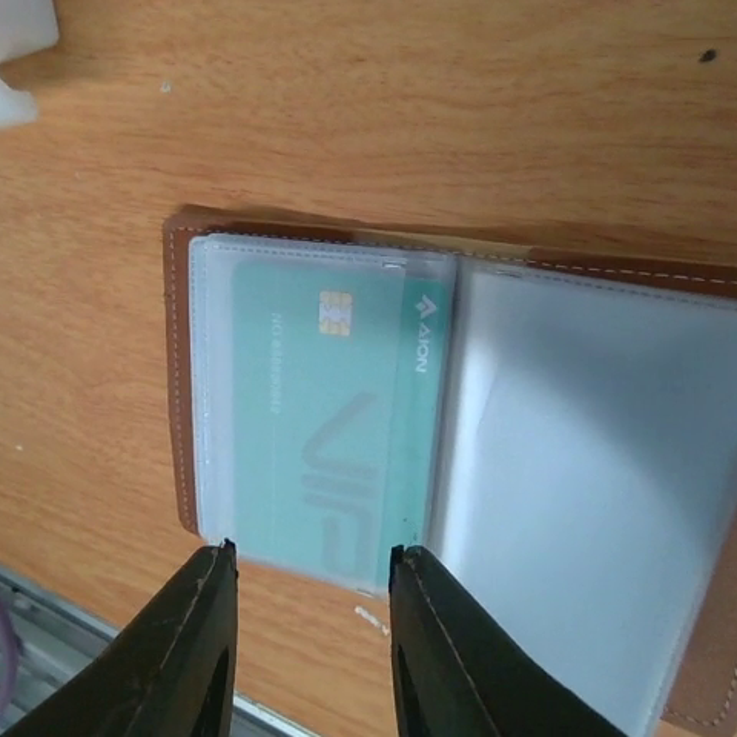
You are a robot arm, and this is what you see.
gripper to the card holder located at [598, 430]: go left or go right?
right
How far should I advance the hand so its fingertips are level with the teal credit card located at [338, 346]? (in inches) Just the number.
2.6
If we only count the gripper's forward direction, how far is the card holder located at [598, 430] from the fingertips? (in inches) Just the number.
1.2
